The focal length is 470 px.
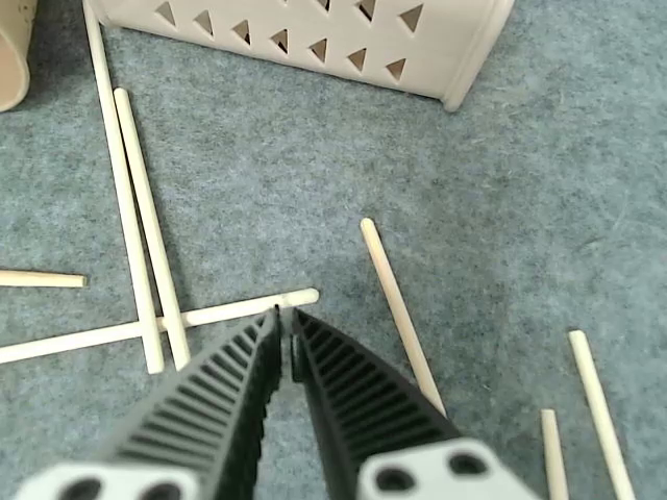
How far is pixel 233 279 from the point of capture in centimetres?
18.5

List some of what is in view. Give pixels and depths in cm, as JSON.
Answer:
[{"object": "wooden chopstick", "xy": [224, 316], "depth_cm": 17.8}]

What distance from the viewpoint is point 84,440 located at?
0.549 feet

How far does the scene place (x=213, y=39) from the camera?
0.20 m

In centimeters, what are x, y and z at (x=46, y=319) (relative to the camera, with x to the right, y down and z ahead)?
(-10.7, 2.5, 17.8)

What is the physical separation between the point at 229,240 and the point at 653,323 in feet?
0.56

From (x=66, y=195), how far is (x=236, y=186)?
0.225 ft

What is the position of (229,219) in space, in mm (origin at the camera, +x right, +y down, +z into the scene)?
(-41, -13, 192)

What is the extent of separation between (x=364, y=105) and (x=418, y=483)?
0.17 m

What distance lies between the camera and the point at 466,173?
0.20m

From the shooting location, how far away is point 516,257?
192mm

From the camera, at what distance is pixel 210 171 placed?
0.646ft

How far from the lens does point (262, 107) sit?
0.21 meters

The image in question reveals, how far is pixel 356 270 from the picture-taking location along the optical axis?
7.37 inches

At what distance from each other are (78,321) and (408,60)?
0.16 m
